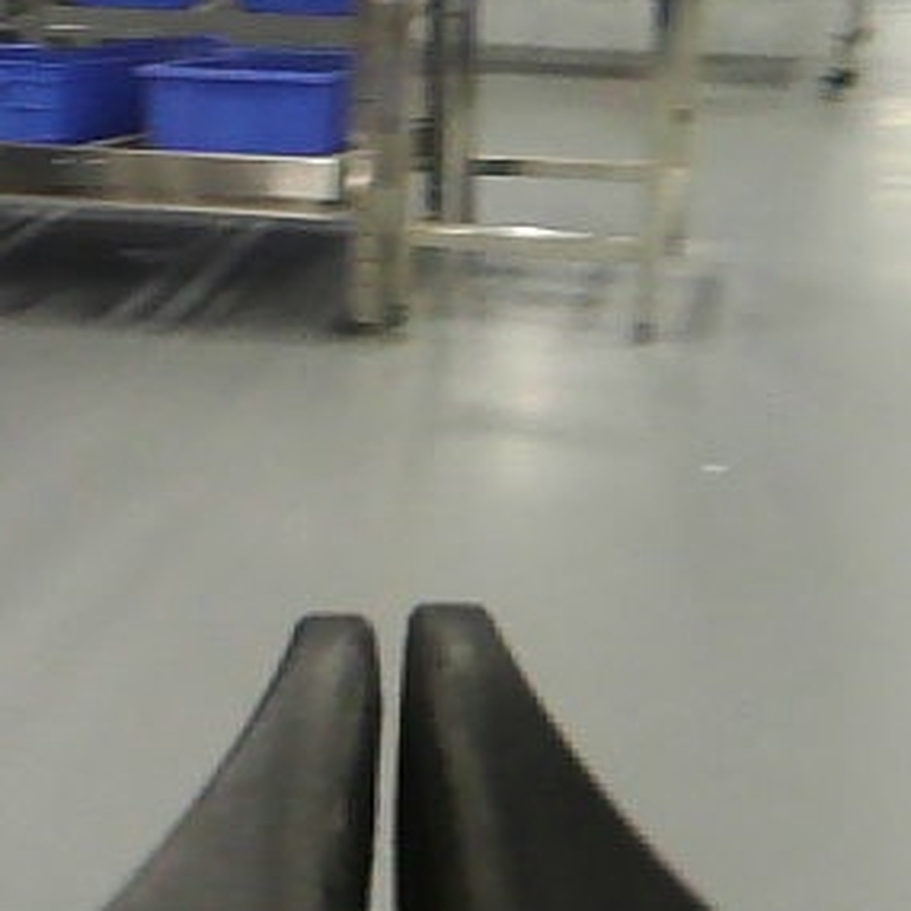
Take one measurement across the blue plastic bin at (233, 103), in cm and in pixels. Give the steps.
True span ≈ 35.2 cm
Opposite edges: (148, 103), (350, 103)
Span in the image = 350 − 148 = 202 px
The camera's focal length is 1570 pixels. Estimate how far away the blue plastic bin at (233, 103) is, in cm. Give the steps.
Depth = focal length × true span / span in the image = 1570 × 35.2 / 202 = 273.6 cm
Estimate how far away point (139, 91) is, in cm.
292.3
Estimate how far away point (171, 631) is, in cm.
192.7
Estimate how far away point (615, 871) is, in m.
0.082
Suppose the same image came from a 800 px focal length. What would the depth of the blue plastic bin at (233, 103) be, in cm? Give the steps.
Depth = focal length × true span / span in the image = 800 × 35.2 / 202 = 139.4 cm
